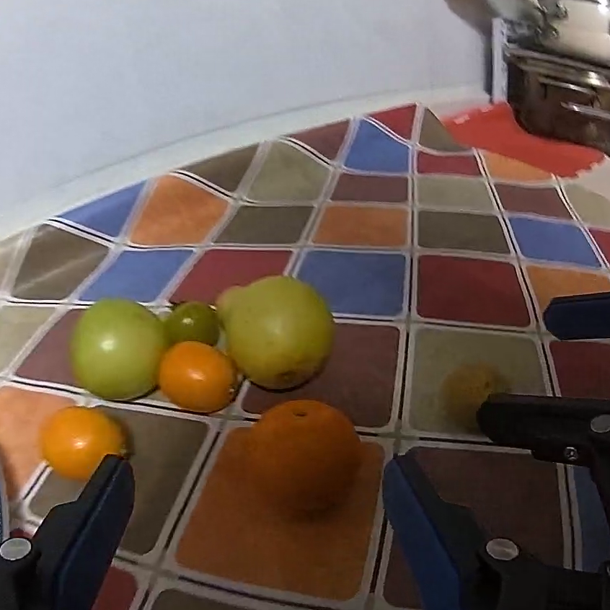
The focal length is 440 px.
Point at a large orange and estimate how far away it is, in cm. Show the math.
Position in the image: (305, 456)
Edges: (260, 499), (346, 416)
Apparent span = sqrt((346 - 260)^2 + (499 - 416)^2) = 120 px
Real span: about 4.2 cm
Distance = focal length * real span / apparent span = 440 * 4.2 / 120 = 15.4 cm
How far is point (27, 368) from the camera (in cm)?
24.7
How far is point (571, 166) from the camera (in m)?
0.392
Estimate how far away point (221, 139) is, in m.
0.379
